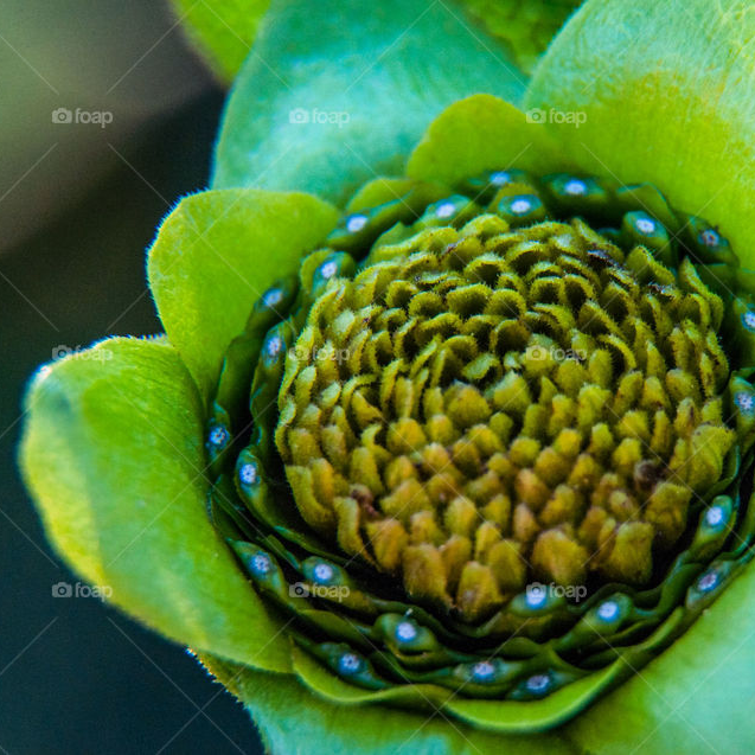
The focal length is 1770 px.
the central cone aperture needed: 0.7 in
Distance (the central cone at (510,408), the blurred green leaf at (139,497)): 0.6 in
